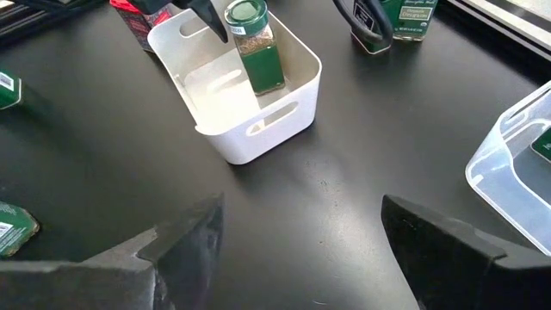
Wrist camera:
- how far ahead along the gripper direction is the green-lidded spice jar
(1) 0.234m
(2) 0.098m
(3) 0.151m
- 1
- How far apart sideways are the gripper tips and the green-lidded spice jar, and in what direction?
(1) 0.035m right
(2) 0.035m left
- 2
